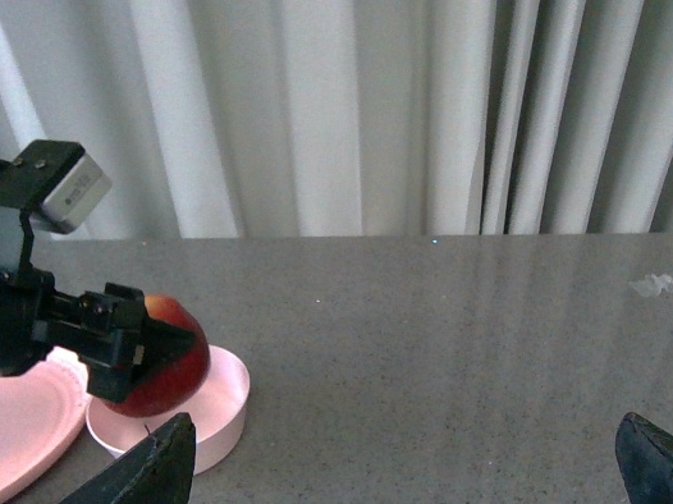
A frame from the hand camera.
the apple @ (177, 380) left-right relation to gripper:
left
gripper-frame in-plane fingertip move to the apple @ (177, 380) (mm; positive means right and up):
(-137, -145)
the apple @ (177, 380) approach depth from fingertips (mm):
203
